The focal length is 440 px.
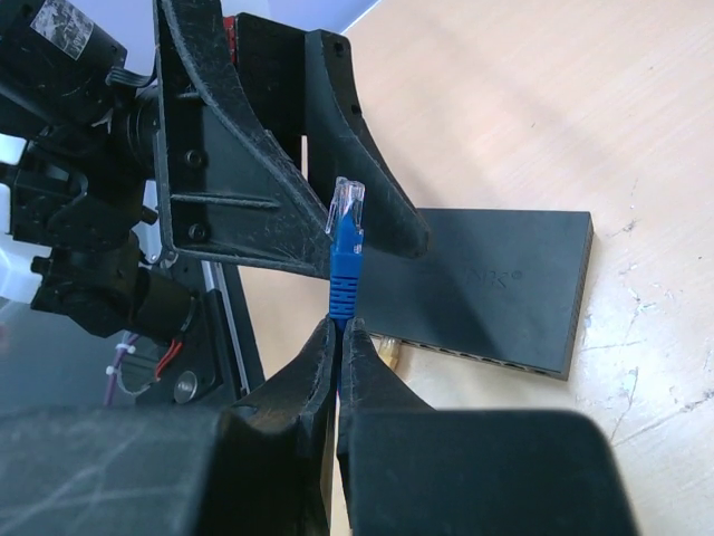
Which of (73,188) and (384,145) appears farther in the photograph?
(384,145)

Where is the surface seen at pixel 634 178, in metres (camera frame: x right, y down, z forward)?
(0.176, -0.060, 0.279)

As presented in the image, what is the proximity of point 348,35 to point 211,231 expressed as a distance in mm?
431

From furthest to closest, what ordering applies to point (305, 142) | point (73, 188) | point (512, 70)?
point (512, 70) > point (73, 188) > point (305, 142)

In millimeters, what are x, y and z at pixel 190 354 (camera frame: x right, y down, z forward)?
(-163, 80, 424)

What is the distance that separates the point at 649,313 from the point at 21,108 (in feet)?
1.158

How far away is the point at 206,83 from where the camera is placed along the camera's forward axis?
15.9 centimetres

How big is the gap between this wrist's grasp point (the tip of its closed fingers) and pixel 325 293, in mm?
230

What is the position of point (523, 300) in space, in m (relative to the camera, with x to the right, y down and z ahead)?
(0.098, 0.018, 0.261)

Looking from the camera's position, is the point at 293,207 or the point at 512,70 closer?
the point at 293,207

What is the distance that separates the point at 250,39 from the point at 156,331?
31.1 cm

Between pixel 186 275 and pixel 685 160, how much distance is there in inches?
17.79

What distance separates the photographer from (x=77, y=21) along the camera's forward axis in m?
0.209

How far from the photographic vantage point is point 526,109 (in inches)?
13.56

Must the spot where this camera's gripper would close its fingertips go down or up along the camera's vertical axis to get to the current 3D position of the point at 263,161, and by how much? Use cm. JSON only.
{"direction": "up", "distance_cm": 5.9}

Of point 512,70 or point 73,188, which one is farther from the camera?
point 512,70

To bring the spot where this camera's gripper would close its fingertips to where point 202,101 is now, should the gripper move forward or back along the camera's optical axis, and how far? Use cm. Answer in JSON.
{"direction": "forward", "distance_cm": 2.3}

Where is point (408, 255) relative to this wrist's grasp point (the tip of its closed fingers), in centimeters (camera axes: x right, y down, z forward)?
(2.7, -2.6, 4.3)

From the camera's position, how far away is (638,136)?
288mm

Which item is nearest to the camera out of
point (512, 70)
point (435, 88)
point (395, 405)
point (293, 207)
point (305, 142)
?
point (395, 405)

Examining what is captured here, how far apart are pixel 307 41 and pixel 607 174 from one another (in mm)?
210

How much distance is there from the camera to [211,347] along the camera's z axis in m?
0.409

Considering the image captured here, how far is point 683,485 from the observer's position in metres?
0.210

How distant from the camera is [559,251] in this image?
0.858 feet

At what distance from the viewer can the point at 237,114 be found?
0.527 feet

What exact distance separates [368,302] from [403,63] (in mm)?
268

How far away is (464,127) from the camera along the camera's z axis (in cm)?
37.0
